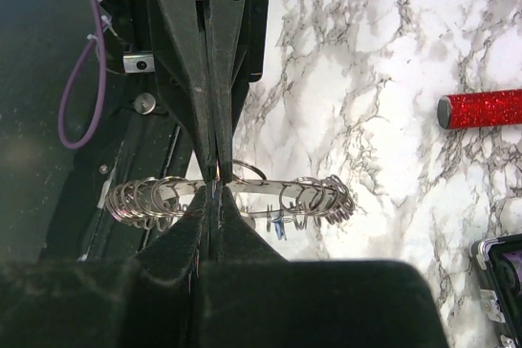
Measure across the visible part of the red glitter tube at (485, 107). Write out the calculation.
Physical size ≈ 3.5 cm
Opposite edges: (484, 93), (487, 125)
Apparent size = √((487 - 484)² + (125 - 93)²) = 32 px
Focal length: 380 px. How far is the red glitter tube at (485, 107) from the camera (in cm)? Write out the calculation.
Distance = focal length × physical size / apparent size = 380 × 3.5 / 32 = 41.6 cm
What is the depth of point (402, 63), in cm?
46.7
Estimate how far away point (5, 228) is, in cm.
48.3
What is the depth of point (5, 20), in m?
0.586
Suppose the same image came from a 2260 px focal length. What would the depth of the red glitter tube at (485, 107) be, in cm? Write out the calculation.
Distance = focal length × physical size / apparent size = 2260 × 3.5 / 32 = 247.2 cm
